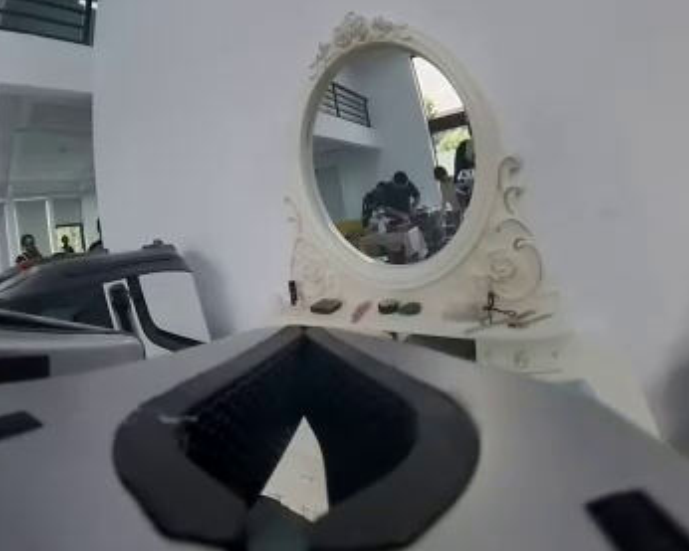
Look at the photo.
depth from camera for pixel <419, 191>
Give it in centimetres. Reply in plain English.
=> Depth: 68.8 cm.
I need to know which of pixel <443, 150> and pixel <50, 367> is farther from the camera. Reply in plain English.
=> Probably pixel <443, 150>.
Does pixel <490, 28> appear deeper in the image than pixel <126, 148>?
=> no
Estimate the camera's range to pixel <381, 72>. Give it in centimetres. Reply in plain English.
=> Maybe 62.7 cm.
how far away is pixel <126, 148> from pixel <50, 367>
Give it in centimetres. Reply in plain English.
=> Somewhere around 182.8 cm.
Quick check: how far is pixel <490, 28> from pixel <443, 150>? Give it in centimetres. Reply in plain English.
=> I get 29.4 cm.
